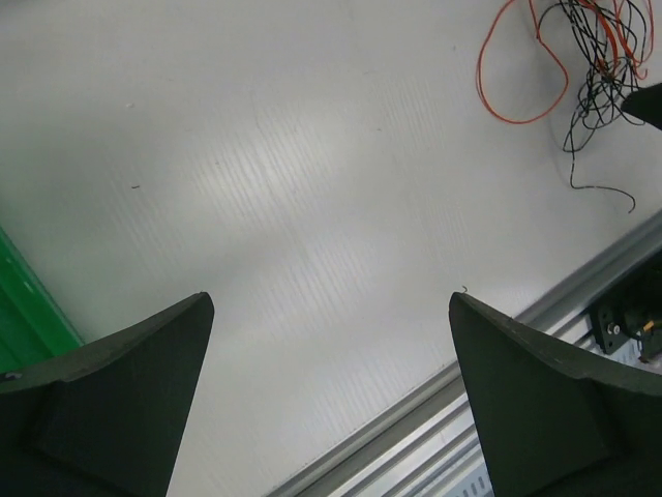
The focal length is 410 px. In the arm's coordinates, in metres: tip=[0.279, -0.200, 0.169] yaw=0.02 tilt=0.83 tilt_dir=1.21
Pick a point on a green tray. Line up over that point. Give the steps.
Green tray: at (24, 320)
Where the gripper would land: (235, 254)
Gap right in the image ≈ -0.130 m
Gap up in the image ≈ -0.034 m
Image right, in the arm's axes = (cos(yaw), sin(yaw)) = (cos(0.02), sin(0.02)) = (1.000, 0.020)
Image up, in the arm's axes = (-sin(yaw), cos(yaw)) = (-0.020, 1.000)
Move = gap right · image right + gap up · image up = -0.130 · (1.000, 0.020) + (-0.034) · (-0.020, 1.000) = (-0.129, -0.037) m
Goal = tip + move = (0.279, -0.200) + (-0.129, -0.037) = (0.150, -0.237) m
Distance to move = √((-0.129)² + (-0.037)²) = 0.134 m
Lined up to begin with (within 0.02 m)? 0.134 ≥ 0.02, so no
